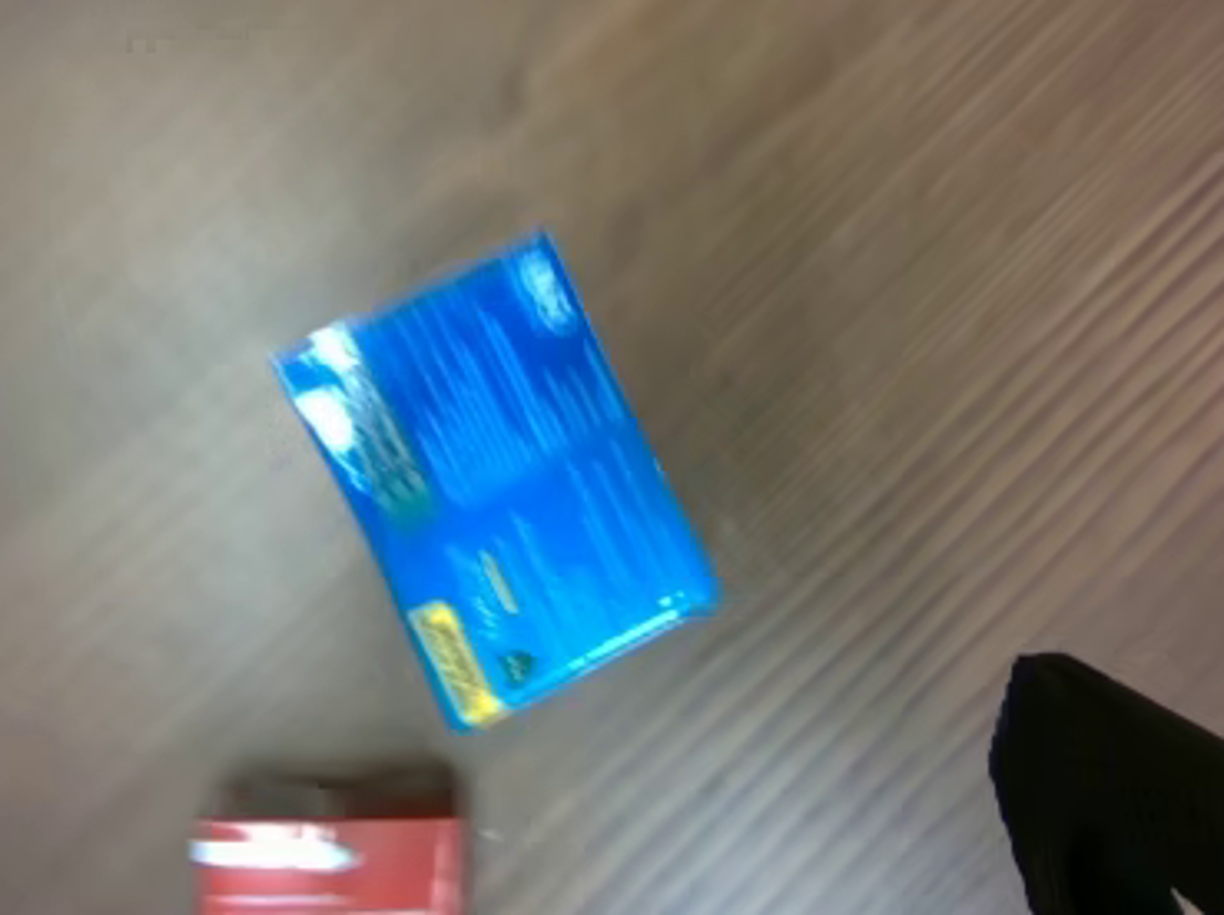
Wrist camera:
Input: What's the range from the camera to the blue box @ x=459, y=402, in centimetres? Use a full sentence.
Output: The distance from the camera to the blue box @ x=459, y=402 is 29.2 centimetres.
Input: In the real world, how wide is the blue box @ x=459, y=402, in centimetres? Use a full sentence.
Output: In reality, the blue box @ x=459, y=402 is 7.8 centimetres wide.
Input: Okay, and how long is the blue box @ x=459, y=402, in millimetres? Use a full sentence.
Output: The overall length of the blue box @ x=459, y=402 works out to 112 millimetres.
